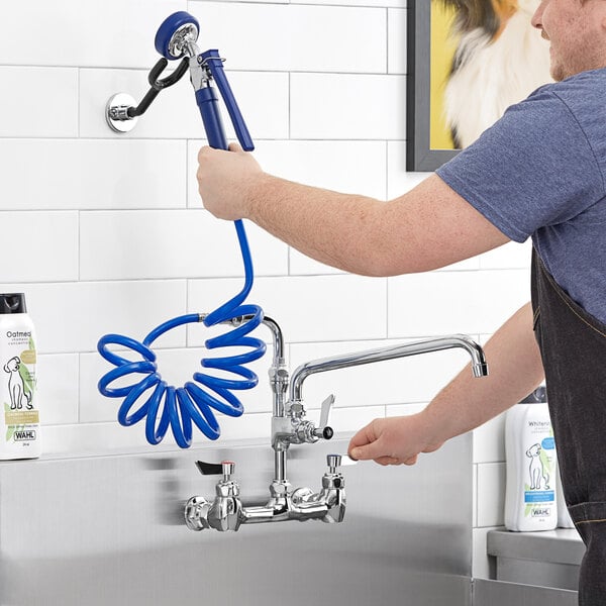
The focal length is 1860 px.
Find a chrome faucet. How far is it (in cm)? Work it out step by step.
Pixel: (303, 434)
Edge pixels: (191, 528), (464, 334)
Size in the image = √((464 - 191)² + (528 - 334)²) = 335 px
Physical size ≈ 47.2 cm
Depth = focal length × physical size / size in the image = 1860 × 47.2 / 335 = 262.1 cm
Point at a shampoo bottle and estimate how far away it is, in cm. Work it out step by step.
Pixel: (530, 466)
Edge pixels: (530, 394), (530, 529)
Size in the image = 529 - 394 = 135 px
Physical size ≈ 21.5 cm
Depth = focal length × physical size / size in the image = 1860 × 21.5 / 135 = 296.2 cm
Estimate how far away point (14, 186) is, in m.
2.620
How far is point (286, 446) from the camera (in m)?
2.645
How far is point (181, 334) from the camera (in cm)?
273.8
